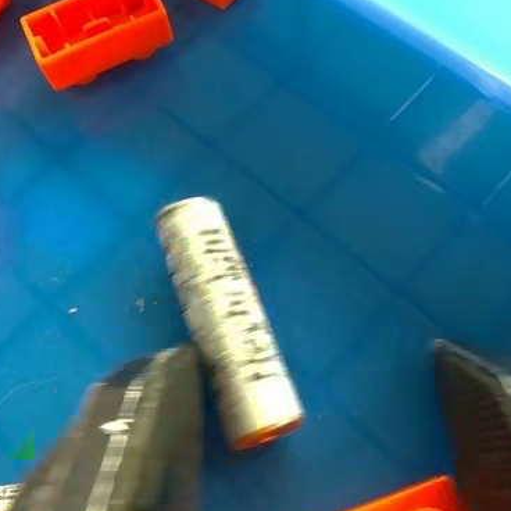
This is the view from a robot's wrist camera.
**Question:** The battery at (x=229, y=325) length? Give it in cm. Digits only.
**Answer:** 4.7

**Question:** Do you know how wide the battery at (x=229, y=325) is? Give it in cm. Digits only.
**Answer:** 1.4

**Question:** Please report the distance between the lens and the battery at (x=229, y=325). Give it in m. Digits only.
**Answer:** 0.097

